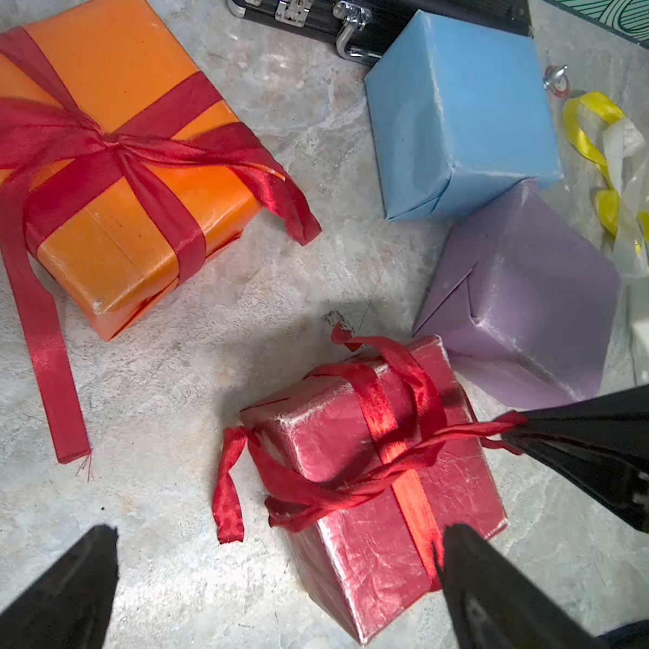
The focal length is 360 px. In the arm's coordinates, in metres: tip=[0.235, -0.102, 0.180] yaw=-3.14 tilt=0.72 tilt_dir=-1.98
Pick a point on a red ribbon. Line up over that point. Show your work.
Red ribbon: at (38, 133)
Going straight down, the gripper lands at: (196, 451)
Error right in the image ~ -0.091 m
Error up in the image ~ 0.150 m
Image right, in the arm's axes = (cos(yaw), sin(yaw)) = (cos(-3.14), sin(-3.14)) = (-1.000, -0.002)
Image up, in the arm's axes = (-sin(yaw), cos(yaw)) = (0.002, -1.000)
Move = error right * image right + error up * image up = -0.091 * (-1.000, -0.002) + 0.150 * (0.002, -1.000) = (0.091, -0.150) m
Goal = tip + move = (0.235, -0.102) + (0.091, -0.150) = (0.326, -0.252) m
Length of the move = sqrt(0.091**2 + (-0.150)**2) = 0.175 m
Lined up before the move (within 0.02 m)? 0.175 >= 0.02, so no
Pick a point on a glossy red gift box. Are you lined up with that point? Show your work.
Glossy red gift box: at (363, 573)
Going straight down, the gripper lands at: (196, 451)
Error right in the image ~ 0.087 m
Error up in the image ~ -0.058 m
Image right, in the arm's axes = (cos(yaw), sin(yaw)) = (cos(-3.14), sin(-3.14)) = (-1.000, -0.002)
Image up, in the arm's axes = (-sin(yaw), cos(yaw)) = (0.002, -1.000)
Move = error right * image right + error up * image up = 0.087 * (-1.000, -0.002) + (-0.058) * (0.002, -1.000) = (-0.087, 0.058) m
Goal = tip + move = (0.235, -0.102) + (-0.087, 0.058) = (0.148, -0.044) m
Length of the move = sqrt((-0.087)**2 + 0.058**2) = 0.105 m
Lined up (within 0.02 m)? 0.105 >= 0.02, so no
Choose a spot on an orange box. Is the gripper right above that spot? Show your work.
Orange box: at (118, 57)
Going straight down, the gripper lands at: (196, 451)
Error right in the image ~ -0.061 m
Error up in the image ~ 0.207 m
Image right, in the arm's axes = (cos(yaw), sin(yaw)) = (cos(-3.14), sin(-3.14)) = (-1.000, -0.002)
Image up, in the arm's axes = (-sin(yaw), cos(yaw)) = (0.002, -1.000)
Move = error right * image right + error up * image up = -0.061 * (-1.000, -0.002) + 0.207 * (0.002, -1.000) = (0.061, -0.207) m
Goal = tip + move = (0.235, -0.102) + (0.061, -0.207) = (0.296, -0.309) m
Length of the move = sqrt(0.061**2 + (-0.207)**2) = 0.216 m
Lined up (within 0.02 m)? 0.216 >= 0.02, so no
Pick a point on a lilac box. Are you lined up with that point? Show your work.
Lilac box: at (525, 289)
Going straight down, the gripper lands at: (196, 451)
Error right in the image ~ 0.234 m
Error up in the image ~ 0.112 m
Image right, in the arm's axes = (cos(yaw), sin(yaw)) = (cos(-3.14), sin(-3.14)) = (-1.000, -0.002)
Image up, in the arm's axes = (-sin(yaw), cos(yaw)) = (0.002, -1.000)
Move = error right * image right + error up * image up = 0.234 * (-1.000, -0.002) + 0.112 * (0.002, -1.000) = (-0.234, -0.112) m
Goal = tip + move = (0.235, -0.102) + (-0.234, -0.112) = (0.001, -0.214) m
Length of the move = sqrt((-0.234)**2 + (-0.112)**2) = 0.259 m
Lined up (within 0.02 m)? 0.259 >= 0.02, so no
